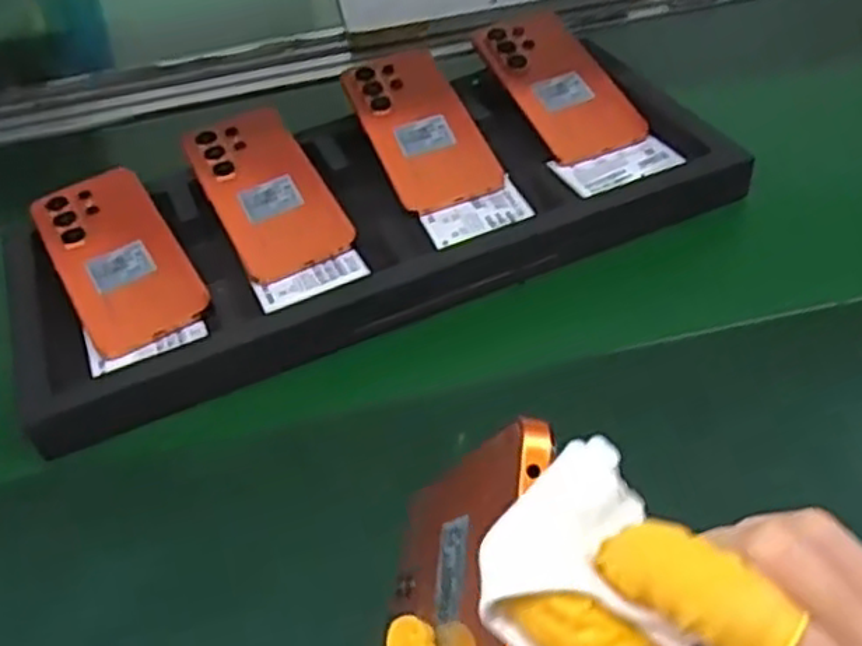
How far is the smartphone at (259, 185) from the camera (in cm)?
62.8
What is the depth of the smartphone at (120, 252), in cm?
59.6
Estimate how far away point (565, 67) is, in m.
0.677
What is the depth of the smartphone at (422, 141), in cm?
65.8
